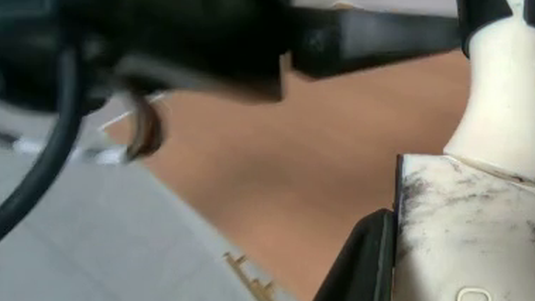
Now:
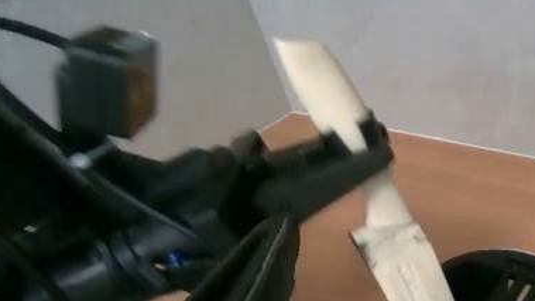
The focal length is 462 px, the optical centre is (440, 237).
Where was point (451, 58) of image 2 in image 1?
out of view
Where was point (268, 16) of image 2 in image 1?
out of view
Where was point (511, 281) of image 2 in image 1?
out of view
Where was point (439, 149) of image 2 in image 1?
hidden
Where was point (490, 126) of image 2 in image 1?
out of view
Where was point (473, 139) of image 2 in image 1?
out of view
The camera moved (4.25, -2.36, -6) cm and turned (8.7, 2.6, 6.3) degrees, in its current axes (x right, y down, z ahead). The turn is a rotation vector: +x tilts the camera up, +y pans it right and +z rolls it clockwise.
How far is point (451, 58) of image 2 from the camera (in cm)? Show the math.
Match in image 1: out of view, so can't triangulate
Estimated depth ≈ 78.7 cm
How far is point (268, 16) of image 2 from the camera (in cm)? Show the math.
Match in image 1: out of view, so can't triangulate
Estimated depth ≈ 100.6 cm
